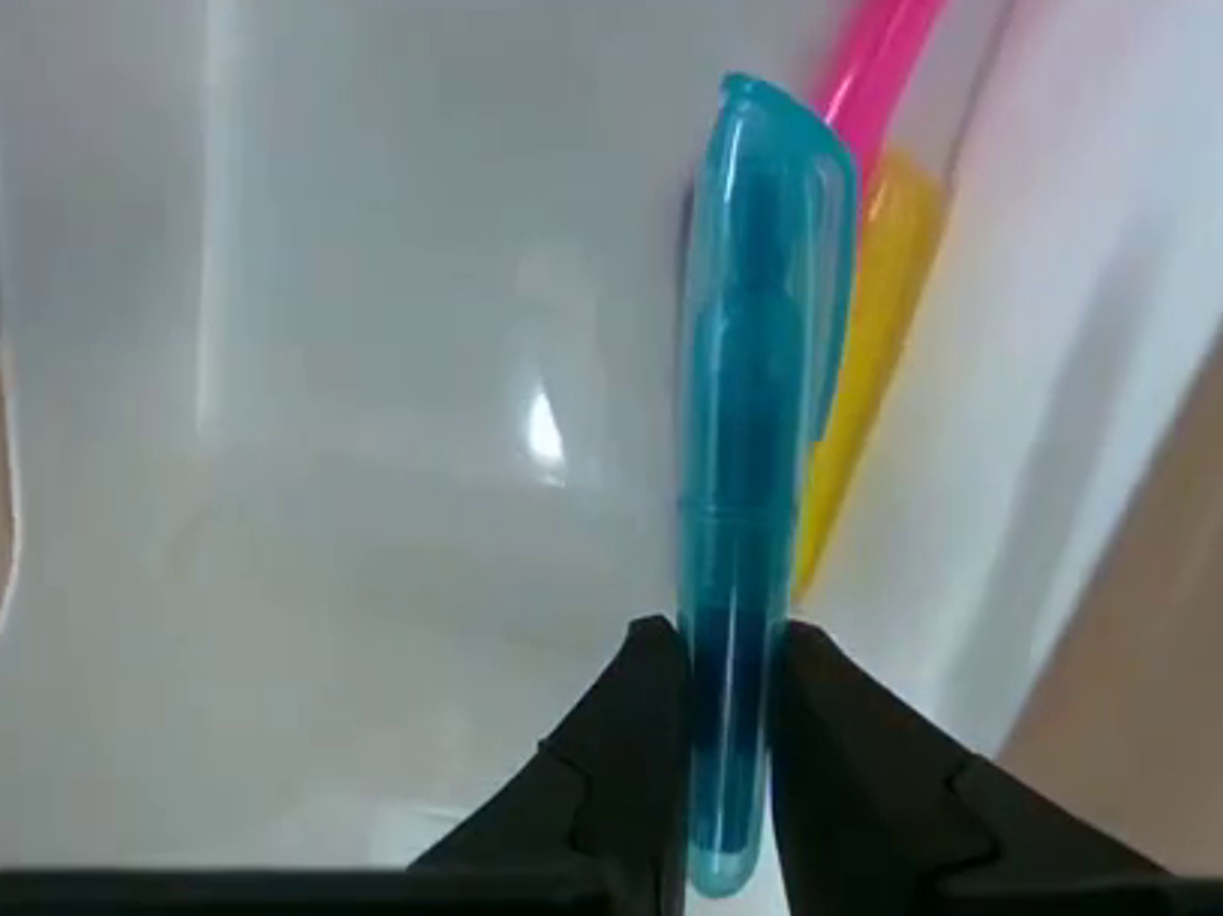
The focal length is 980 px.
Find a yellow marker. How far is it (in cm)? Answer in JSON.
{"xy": [902, 214], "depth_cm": 16.8}
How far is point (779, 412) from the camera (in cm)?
8.7
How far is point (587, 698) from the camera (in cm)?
8.5
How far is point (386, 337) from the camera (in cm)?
19.3
